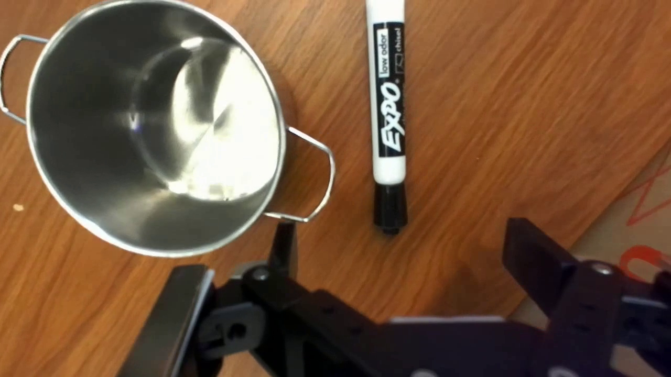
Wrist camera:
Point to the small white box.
no small white box in view
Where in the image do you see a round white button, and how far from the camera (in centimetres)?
round white button not visible
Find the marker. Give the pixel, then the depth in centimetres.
389,115, 19.2 centimetres
